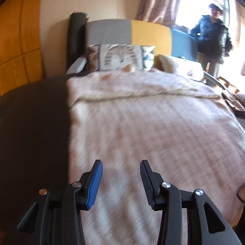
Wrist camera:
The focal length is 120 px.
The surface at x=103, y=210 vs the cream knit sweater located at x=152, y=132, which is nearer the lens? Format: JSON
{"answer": "surface at x=103, y=210"}
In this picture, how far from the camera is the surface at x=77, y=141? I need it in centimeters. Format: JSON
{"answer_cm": 16.0}
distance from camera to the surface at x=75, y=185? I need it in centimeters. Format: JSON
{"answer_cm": 7.1}
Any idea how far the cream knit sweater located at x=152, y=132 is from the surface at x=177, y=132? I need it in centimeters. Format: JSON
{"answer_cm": 4.7}
